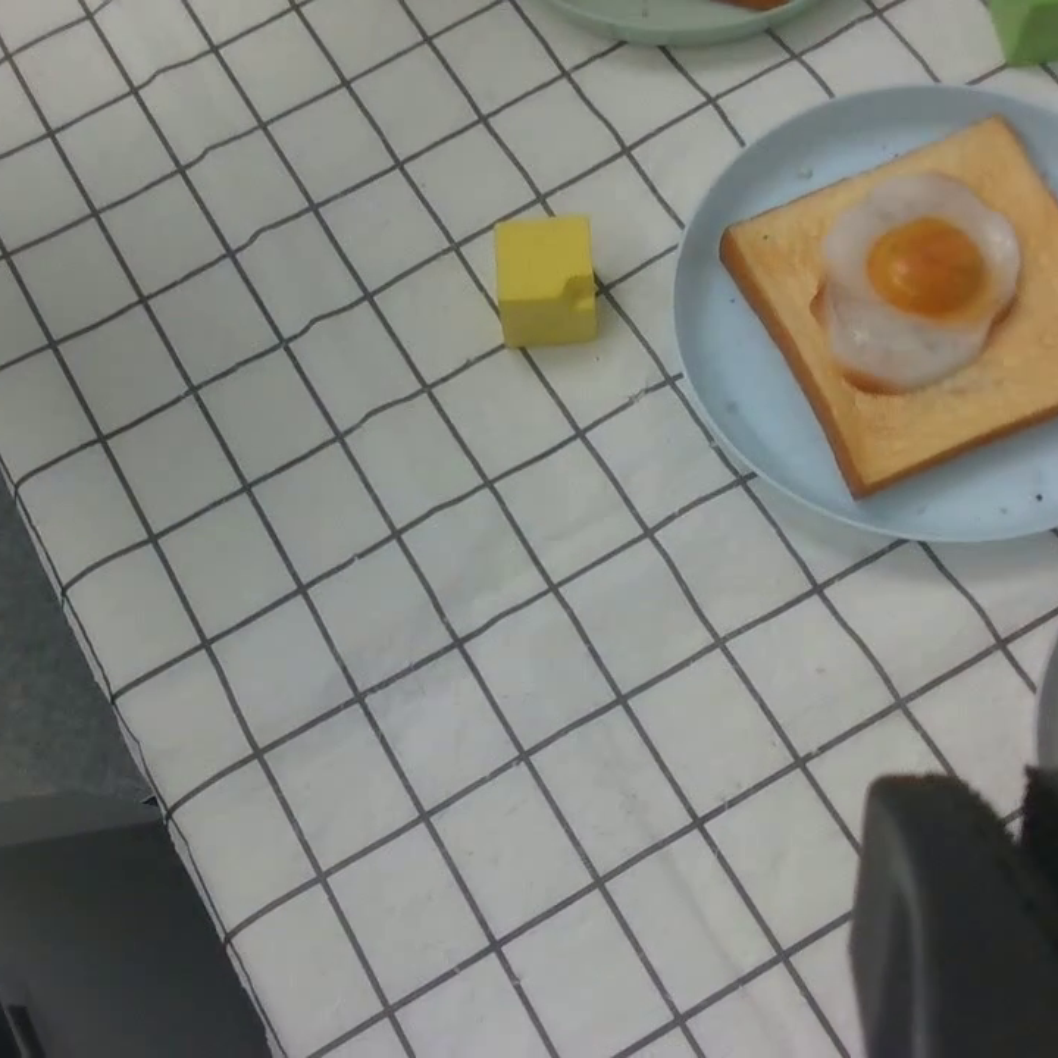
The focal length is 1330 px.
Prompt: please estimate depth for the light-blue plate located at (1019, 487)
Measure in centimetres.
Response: Around 47.1 centimetres.

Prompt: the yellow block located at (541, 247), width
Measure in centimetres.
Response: 3.6 centimetres

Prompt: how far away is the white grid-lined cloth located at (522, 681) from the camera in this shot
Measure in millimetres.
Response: Somewhere near 467 millimetres.

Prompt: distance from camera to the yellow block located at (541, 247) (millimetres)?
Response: That's 490 millimetres.

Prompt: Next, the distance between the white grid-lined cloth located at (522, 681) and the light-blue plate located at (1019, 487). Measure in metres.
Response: It's about 0.188 metres.

